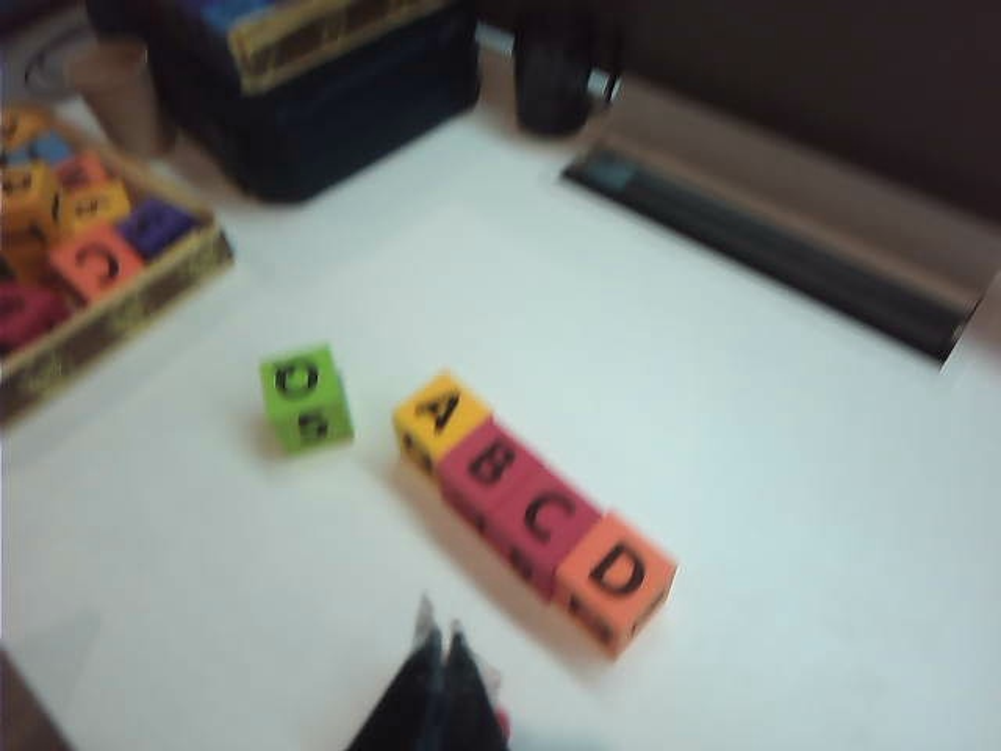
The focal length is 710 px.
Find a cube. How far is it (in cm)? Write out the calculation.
Location: (443, 413)
Opposite edges: (403, 453), (467, 388)
Size in pixels = sqrt((467 - 403)^2 + (453 - 388)^2) = 91 px
Actual size ≈ 6.4 cm
Distance = focal length * actual size / size in pixels = 710 * 6.4 / 91 = 49.9 cm
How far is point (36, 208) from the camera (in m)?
0.548
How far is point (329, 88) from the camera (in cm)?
63.3
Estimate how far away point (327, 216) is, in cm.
67.3
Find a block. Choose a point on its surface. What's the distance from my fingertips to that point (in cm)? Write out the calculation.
Where the fingertips would meet: pixel (443, 650), depth ≈ 9.6 cm
Block: pixel (613, 579), depth ≈ 40.1 cm
Forward = object depth - fingertip depth = 40.1 - 9.6 = 30.5 cm
Right of the fingertips ≈ 6.8 cm
Down from the fingertips ≈ 7.9 cm
Distance = sqrt(forward^2 + right^2 + down^2) = sqrt(30.5^2 + 6.8^2 + 7.9^2) = 32.2 cm
